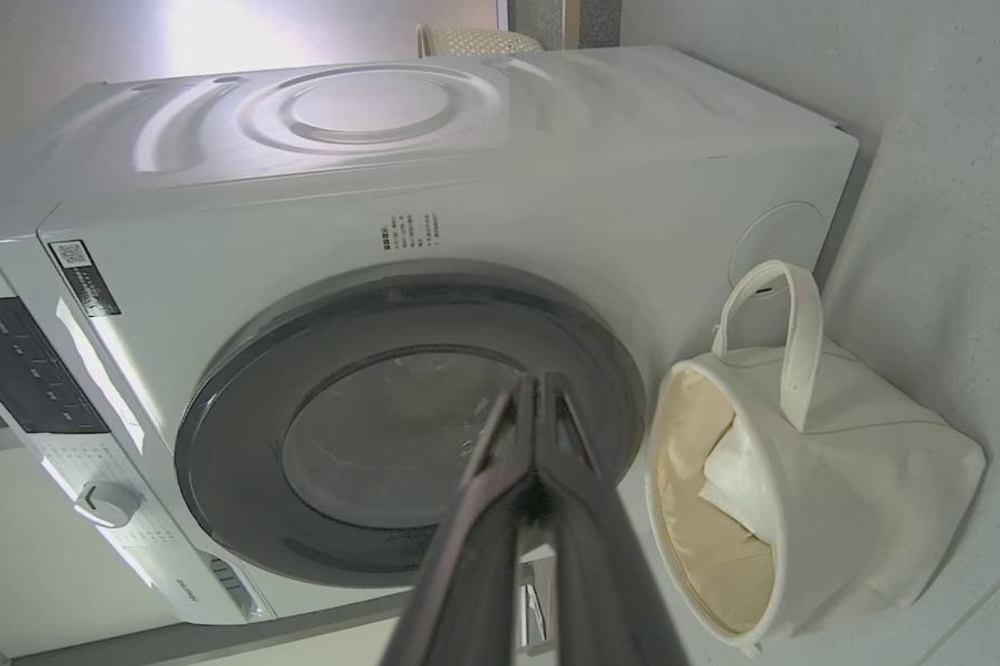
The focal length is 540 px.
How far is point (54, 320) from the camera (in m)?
0.406
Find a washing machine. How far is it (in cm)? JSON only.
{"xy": [259, 265], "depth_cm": 43.7}
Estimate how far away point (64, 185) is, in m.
0.417
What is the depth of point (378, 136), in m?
0.518
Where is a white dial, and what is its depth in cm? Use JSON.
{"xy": [106, 503], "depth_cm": 50.7}
